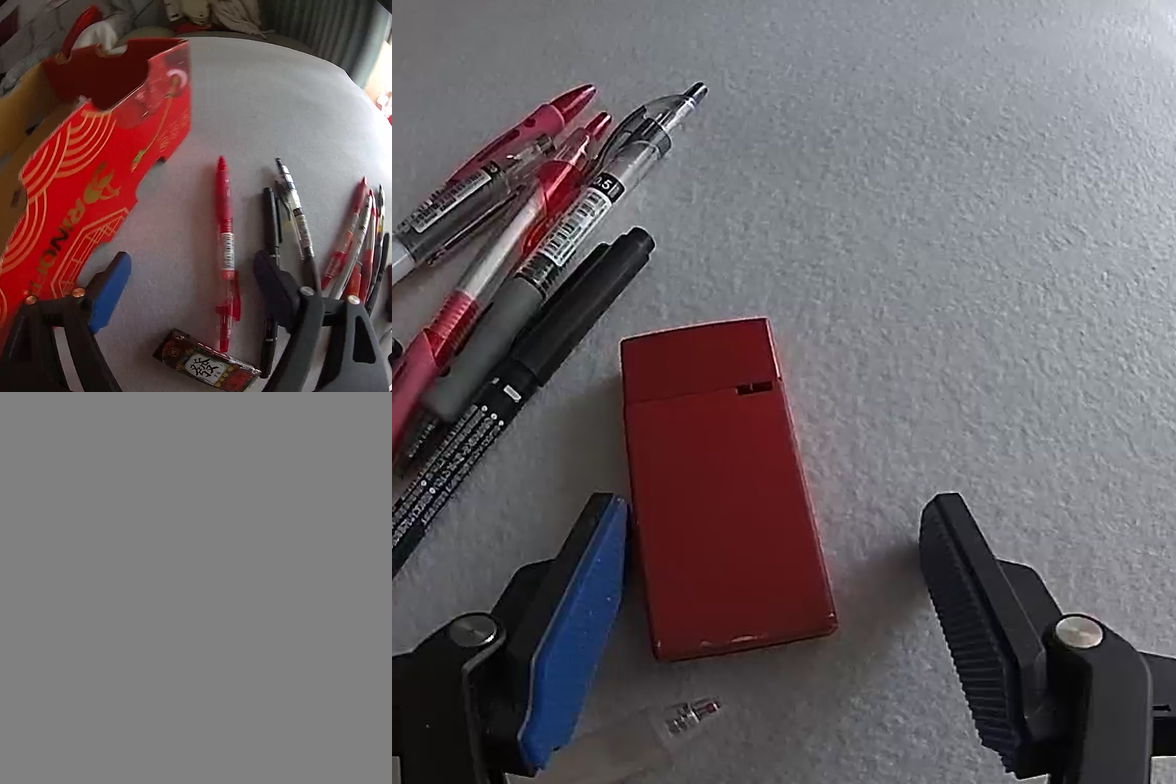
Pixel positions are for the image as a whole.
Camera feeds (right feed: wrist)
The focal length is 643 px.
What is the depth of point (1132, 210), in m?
0.17
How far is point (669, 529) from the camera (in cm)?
11.5
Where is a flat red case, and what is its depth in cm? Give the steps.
Location: (722, 485)
Edge pixels: (632, 505), (803, 472)
Size in the image = sqrt((803 - 632)^2 + (505 - 472)^2) = 174 px
Actual size: about 3.4 cm
Distance from the camera = focal length * actual size / size in the image = 643 * 3.4 / 174 = 12.6 cm
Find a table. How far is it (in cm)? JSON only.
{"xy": [977, 152], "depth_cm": 18.7}
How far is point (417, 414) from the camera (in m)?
0.14
